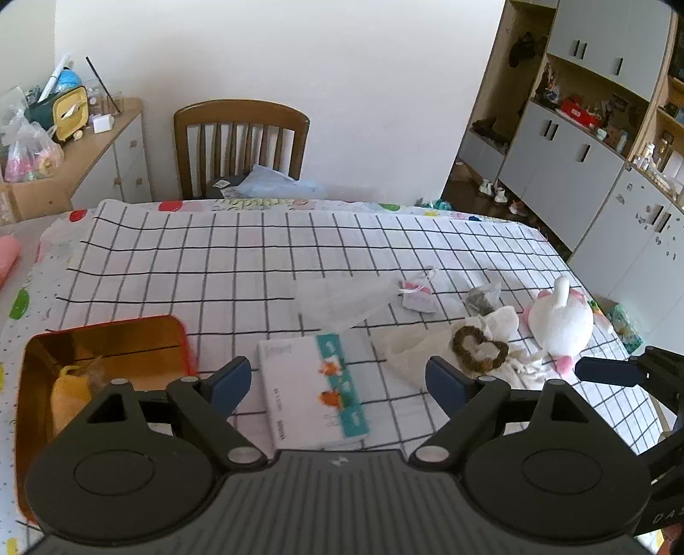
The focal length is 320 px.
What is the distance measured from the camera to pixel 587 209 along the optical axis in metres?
1.660

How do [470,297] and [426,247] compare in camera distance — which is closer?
[470,297]

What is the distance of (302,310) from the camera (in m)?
0.377

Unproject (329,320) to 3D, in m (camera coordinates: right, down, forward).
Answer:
(-0.011, 0.042, 0.372)

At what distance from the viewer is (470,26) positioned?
85.1cm

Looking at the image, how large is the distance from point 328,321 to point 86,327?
0.267 meters

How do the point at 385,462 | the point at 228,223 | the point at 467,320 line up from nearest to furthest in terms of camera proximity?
the point at 385,462 → the point at 467,320 → the point at 228,223

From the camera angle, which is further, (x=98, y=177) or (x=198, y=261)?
(x=98, y=177)

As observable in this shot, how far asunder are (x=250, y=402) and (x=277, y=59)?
103.2 cm

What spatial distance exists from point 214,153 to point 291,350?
3.059ft

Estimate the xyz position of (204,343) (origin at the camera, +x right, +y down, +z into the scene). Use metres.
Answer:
(-0.145, 0.062, 0.320)

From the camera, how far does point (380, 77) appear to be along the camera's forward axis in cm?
98.1

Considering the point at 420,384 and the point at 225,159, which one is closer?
the point at 420,384

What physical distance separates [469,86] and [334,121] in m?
0.596

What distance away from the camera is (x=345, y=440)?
0.261m

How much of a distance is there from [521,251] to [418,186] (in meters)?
0.909

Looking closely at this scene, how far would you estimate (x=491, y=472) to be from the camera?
0.050m

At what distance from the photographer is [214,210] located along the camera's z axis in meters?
0.481

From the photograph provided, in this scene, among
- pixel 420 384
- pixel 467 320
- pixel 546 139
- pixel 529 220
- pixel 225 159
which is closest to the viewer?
pixel 420 384

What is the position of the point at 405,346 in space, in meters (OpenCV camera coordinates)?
(0.074, 0.069, 0.351)

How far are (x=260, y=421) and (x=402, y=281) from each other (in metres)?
0.261

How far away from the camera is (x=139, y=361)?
28.0 centimetres

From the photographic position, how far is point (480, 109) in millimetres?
2584
